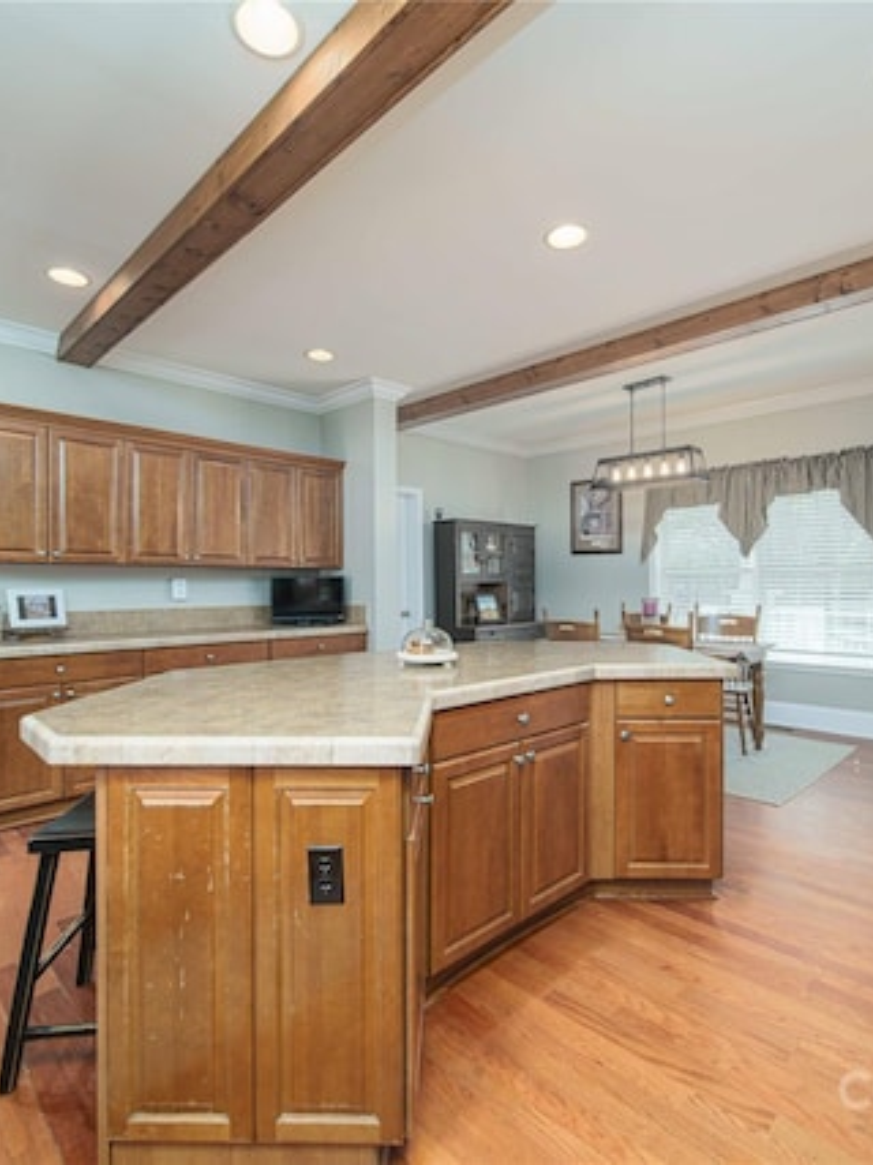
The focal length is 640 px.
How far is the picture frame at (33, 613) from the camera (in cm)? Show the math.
Edges: (6, 611), (66, 611)
Physical size ≈ 33.9 cm
Size in pixels = 66 - 6 = 60 px
Depth = focal length · physical size / size in pixels = 640 · 33.9 / 60 = 361.6 cm
